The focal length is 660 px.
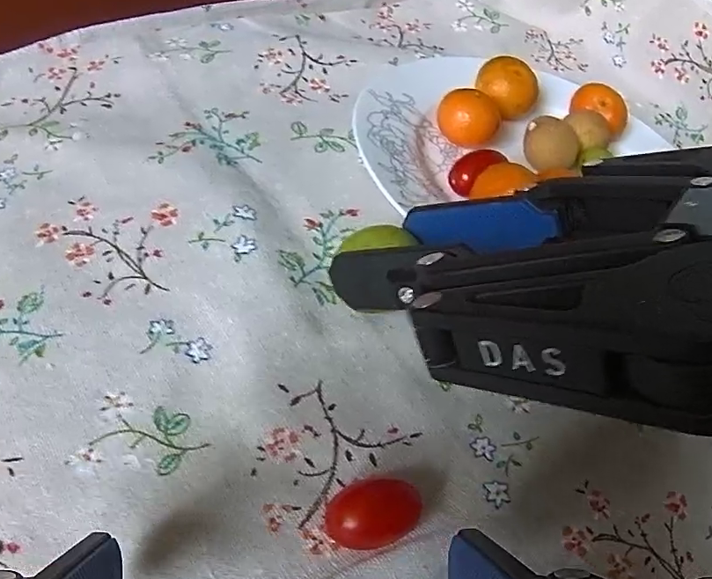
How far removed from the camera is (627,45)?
0.415 metres

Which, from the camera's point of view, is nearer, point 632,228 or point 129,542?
point 129,542

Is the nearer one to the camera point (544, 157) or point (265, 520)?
point (265, 520)

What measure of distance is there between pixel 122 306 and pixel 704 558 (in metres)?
0.218

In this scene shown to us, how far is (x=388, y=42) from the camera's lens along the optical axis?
381 millimetres

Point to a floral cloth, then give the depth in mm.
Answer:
(5, 270), 214 mm

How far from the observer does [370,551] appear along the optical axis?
0.557 ft

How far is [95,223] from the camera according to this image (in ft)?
0.776

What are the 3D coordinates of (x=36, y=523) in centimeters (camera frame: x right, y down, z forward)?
(-8.7, 6.3, 15.6)

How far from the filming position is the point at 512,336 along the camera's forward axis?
126 millimetres

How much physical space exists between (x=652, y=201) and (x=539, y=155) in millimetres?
133

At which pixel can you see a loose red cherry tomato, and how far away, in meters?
(372, 514), 0.164 meters

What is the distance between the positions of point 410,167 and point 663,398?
189 millimetres

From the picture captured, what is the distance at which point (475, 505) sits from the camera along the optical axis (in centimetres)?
18.6

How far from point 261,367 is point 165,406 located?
0.033 m

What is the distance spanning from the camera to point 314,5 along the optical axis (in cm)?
38.3

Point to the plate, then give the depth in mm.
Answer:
(388, 147), 281 mm

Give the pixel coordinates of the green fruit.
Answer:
(375, 239)

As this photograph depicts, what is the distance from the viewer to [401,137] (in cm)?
29.2

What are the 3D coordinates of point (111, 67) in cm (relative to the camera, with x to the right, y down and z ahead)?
(-11.9, -11.5, 30.1)

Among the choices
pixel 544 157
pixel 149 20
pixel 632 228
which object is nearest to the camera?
pixel 632 228
